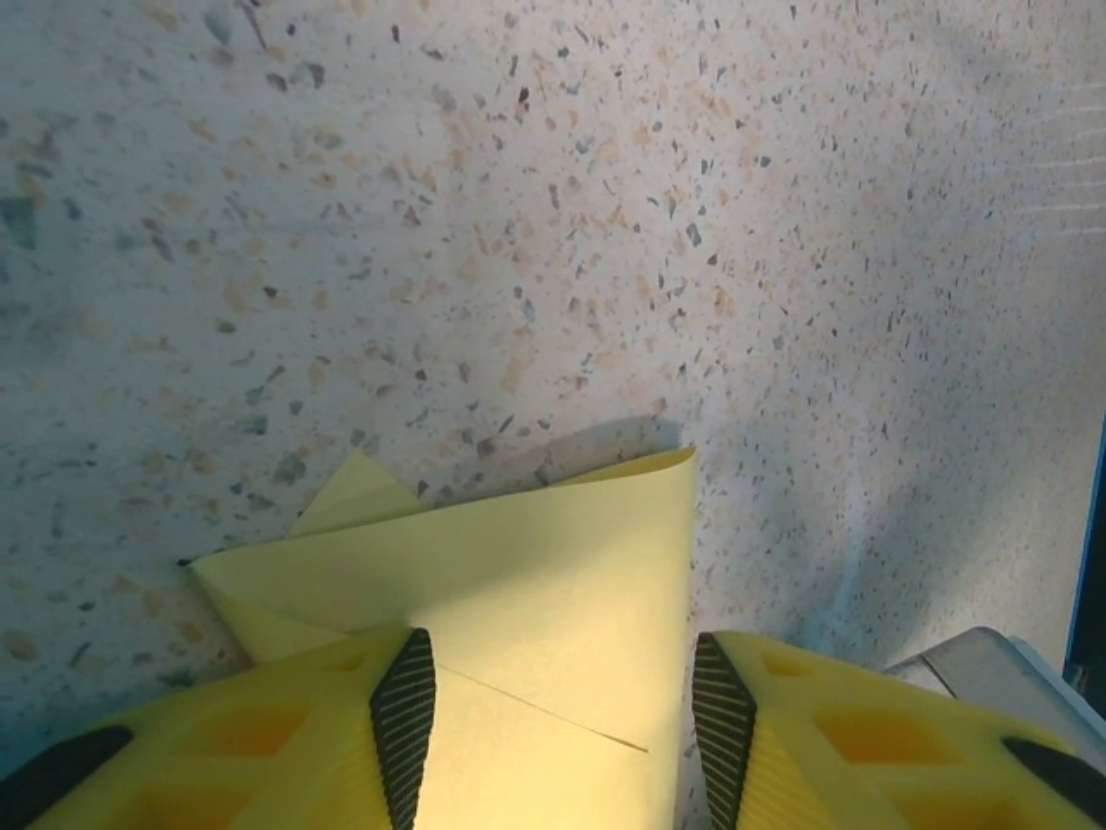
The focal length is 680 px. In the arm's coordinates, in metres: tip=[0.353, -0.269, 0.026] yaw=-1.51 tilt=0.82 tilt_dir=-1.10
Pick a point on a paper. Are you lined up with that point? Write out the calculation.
Paper: pixel (546, 592)
Where the gripper would land if lowered straight down: (508, 631)
Gap right in the picture ≈ 0.007 m
Gap up in the picture ≈ 0.005 m
Picture right, in the arm's axes = (cos(yaw), sin(yaw)) = (cos(-1.51), sin(-1.51)) = (0.061, -0.998)
Picture up, in the arm's axes = (-sin(yaw), cos(yaw)) = (0.998, 0.061)
Move = gap right * picture right + gap up * picture up = 0.007 * (0.061, -0.998) + 0.005 * (0.998, 0.061) = (0.005, -0.007) m
Goal = tip + move = (0.353, -0.269) + (0.005, -0.007) = (0.358, -0.276) m
Length of the move = sqrt(0.005^2 + (-0.007)^2) = 0.009 m
Lined up (within 0.02 m)? 0.009 < 0.02, so yes
